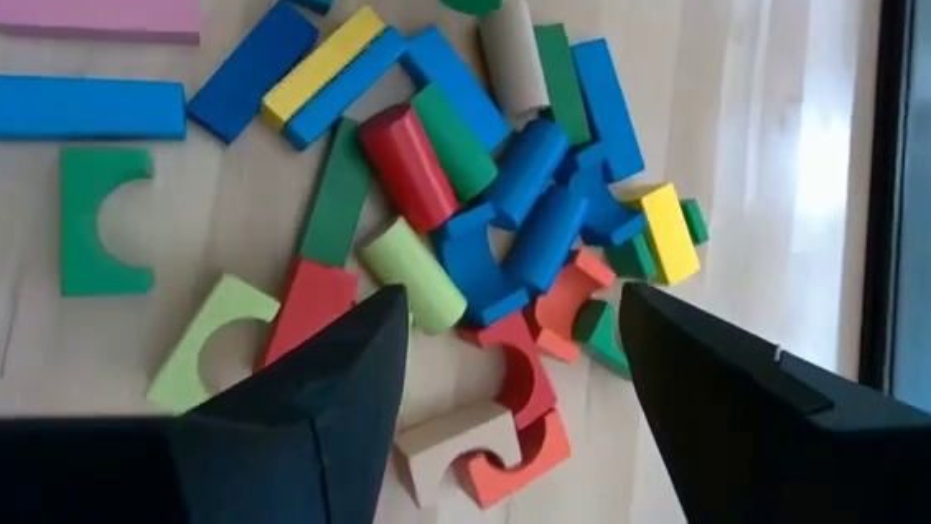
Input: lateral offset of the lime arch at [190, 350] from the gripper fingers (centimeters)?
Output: Taken left-right from the claw, the lime arch at [190, 350] is located 12.6 cm left.
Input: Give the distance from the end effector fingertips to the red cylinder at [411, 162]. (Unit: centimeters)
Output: The straight-line distance between the gripper tips and the red cylinder at [411, 162] is 16.5 cm.
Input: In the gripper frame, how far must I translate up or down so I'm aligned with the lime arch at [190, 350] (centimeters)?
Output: The gripper's vertical error to the lime arch at [190, 350], expressed in its own frame, is 7.2 cm down.
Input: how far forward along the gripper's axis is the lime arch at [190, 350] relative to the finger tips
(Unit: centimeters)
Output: Along the gripper's pointing direction, the lime arch at [190, 350] lies ahead of the fingertips by 9.7 cm.
